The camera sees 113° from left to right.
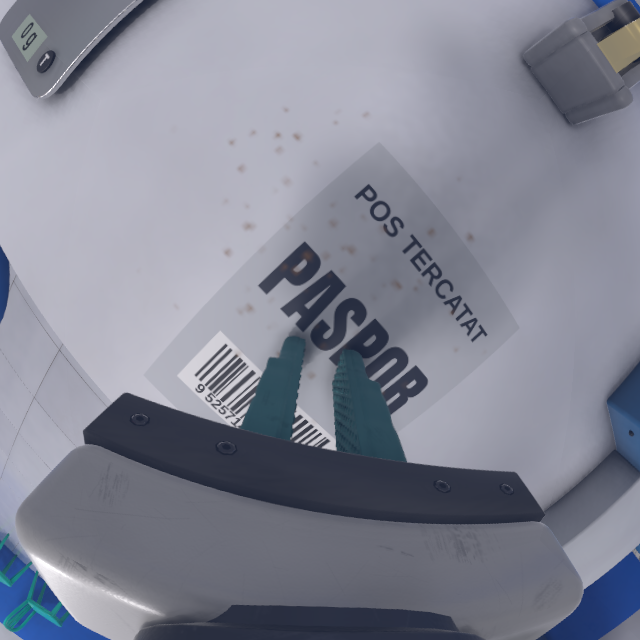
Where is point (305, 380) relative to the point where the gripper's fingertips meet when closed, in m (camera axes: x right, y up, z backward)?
(-0.008, -0.011, -0.004)

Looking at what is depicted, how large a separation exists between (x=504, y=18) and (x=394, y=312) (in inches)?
8.67

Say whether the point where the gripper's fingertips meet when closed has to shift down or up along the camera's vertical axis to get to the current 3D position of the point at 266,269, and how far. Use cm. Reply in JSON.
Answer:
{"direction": "up", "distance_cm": 5.1}

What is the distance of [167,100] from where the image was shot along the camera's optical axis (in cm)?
14.5

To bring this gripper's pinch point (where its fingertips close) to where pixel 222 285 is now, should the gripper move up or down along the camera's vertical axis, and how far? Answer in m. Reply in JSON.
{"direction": "up", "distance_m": 0.043}

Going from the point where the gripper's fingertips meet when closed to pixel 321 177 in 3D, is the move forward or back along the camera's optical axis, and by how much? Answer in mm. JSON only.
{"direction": "back", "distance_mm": 25}

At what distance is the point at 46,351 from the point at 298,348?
4.846 feet

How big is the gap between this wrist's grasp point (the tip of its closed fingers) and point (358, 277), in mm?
53

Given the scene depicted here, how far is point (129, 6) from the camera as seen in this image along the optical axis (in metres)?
0.109

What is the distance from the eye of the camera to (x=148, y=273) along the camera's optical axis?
6.78 inches

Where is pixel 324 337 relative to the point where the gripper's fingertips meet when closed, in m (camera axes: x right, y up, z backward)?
(0.003, 0.014, 0.003)

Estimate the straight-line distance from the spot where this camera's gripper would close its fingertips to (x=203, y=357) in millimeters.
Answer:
69

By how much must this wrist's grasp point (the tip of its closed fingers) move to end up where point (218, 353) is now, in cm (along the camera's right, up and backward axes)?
(-5.9, 0.5, 0.0)

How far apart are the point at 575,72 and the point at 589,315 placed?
0.532ft

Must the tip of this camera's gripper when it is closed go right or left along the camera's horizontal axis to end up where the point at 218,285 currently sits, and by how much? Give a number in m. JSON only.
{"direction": "left", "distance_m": 0.056}

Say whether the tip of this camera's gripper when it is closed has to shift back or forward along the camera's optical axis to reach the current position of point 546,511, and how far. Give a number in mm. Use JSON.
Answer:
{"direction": "forward", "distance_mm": 39}

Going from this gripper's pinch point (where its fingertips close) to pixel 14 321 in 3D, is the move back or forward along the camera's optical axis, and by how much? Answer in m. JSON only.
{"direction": "forward", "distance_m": 0.836}

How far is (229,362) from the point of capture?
0.186 meters

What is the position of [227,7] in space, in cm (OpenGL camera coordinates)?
(-5.7, 19.2, -12.8)

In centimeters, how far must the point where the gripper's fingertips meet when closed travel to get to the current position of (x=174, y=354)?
8.9
